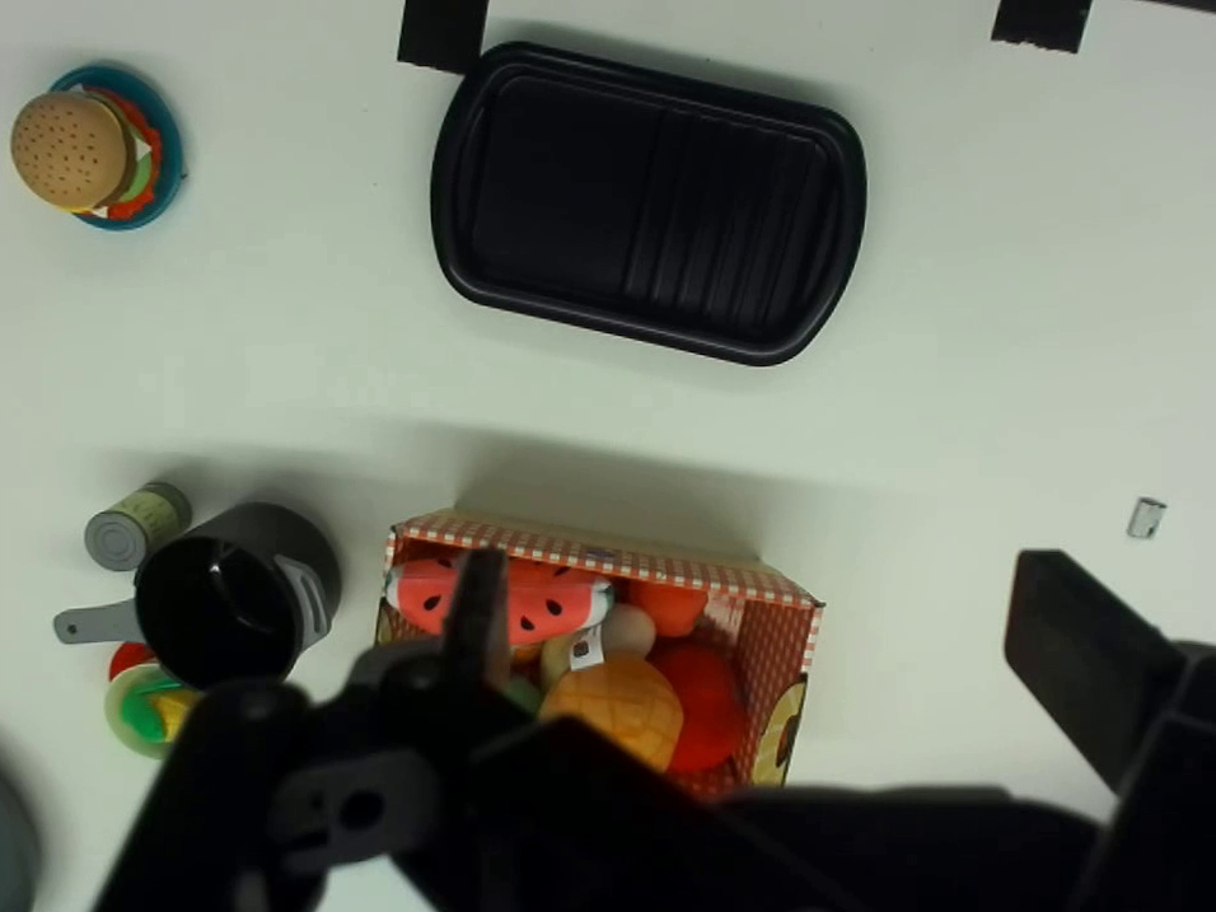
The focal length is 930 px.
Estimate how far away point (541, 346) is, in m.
0.610
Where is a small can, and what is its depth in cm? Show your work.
Location: (127, 532)
Edge pixels: (91, 557), (183, 496)
Apparent size = √((183 − 91)² + (557 − 496)²) = 110 px
True size ≈ 7.0 cm
Distance = focal length × true size ÷ apparent size = 930 × 7.0 ÷ 110 = 59.2 cm
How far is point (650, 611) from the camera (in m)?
0.600
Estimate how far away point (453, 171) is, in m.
0.565
